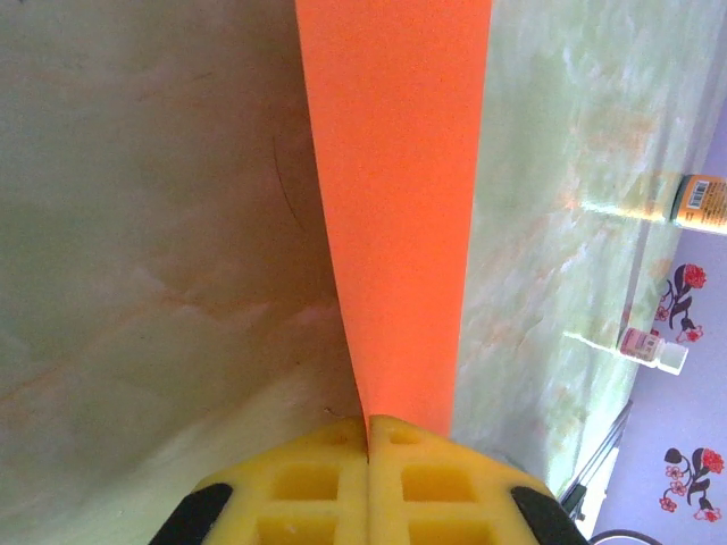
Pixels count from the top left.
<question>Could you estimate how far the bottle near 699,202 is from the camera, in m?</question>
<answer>I'd say 0.416 m.</answer>
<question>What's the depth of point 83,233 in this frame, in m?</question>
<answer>Looks like 0.068 m.</answer>
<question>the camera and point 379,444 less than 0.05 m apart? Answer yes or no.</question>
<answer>No</answer>
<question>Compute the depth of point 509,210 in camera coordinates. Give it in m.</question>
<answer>Roughly 0.172 m.</answer>
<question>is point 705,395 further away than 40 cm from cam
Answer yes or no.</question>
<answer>Yes</answer>
